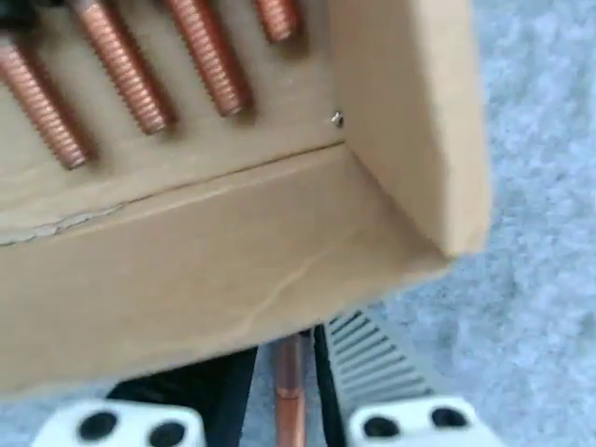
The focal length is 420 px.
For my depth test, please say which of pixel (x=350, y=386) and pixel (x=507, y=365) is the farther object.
Pixel (x=507, y=365) is farther.
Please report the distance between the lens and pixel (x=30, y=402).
Estimated at 5.4 inches.
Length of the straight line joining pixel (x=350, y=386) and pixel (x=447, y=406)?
Close to 0.7 inches.
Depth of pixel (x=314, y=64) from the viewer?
Its depth is about 3.6 inches.
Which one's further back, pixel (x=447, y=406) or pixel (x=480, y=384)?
Pixel (x=480, y=384), it's more distant.
